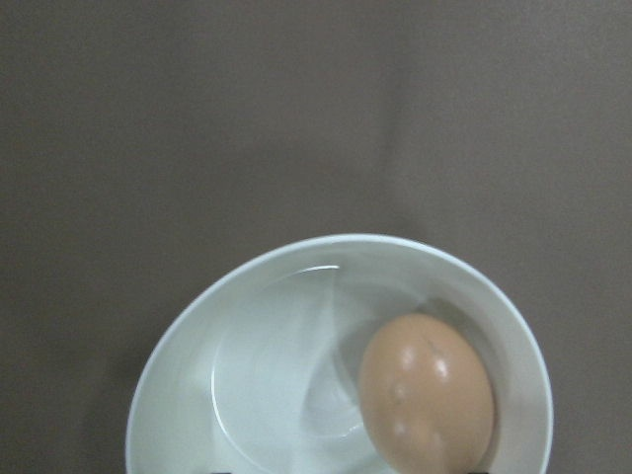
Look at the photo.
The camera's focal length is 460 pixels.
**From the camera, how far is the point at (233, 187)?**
About 170 millimetres from the camera.

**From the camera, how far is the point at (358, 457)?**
About 174 millimetres from the camera.

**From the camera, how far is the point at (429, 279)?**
About 159 millimetres from the camera.

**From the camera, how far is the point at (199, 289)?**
About 172 millimetres from the camera.

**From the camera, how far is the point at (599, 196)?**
About 178 millimetres from the camera.

